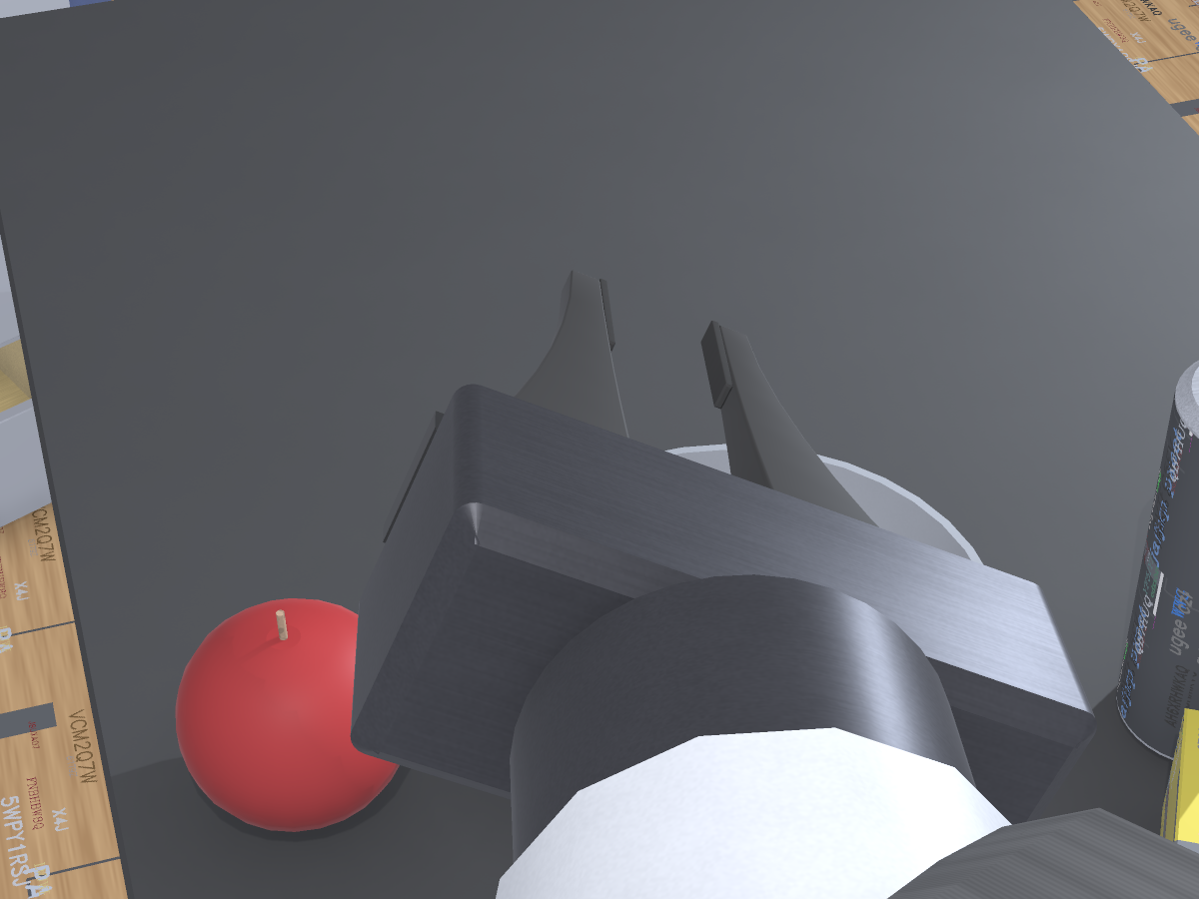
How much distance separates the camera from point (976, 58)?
3.469 feet

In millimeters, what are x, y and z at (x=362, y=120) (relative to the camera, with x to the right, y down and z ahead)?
(-106, -147, 1023)

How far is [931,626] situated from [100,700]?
48.3 cm

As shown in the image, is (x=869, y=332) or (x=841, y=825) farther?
(x=869, y=332)

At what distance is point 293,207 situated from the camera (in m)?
0.972

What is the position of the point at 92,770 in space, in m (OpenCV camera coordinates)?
(-0.364, 0.231, 1.650)

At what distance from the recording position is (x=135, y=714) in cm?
75.0

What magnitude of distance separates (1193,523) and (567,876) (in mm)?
448

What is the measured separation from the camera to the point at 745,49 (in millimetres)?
1066

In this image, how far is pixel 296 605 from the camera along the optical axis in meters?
0.697

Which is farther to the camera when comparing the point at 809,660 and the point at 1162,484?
the point at 1162,484

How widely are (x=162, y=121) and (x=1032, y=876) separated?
2.806ft

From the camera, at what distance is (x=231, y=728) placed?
26.44 inches

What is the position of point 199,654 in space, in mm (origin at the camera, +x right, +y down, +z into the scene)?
(-121, 62, 692)

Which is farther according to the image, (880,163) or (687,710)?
(880,163)

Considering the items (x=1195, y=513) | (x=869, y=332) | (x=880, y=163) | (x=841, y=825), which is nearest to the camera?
(x=841, y=825)

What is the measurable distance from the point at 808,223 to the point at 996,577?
0.623 meters

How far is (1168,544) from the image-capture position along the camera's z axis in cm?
68.1

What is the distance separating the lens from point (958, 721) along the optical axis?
317 mm

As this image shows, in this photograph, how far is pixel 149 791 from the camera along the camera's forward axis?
2.378 ft

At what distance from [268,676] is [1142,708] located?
0.273 m

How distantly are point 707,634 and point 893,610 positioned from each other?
4.5 cm

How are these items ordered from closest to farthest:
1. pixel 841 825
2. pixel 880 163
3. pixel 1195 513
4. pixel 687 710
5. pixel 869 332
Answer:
pixel 841 825 < pixel 687 710 < pixel 1195 513 < pixel 869 332 < pixel 880 163
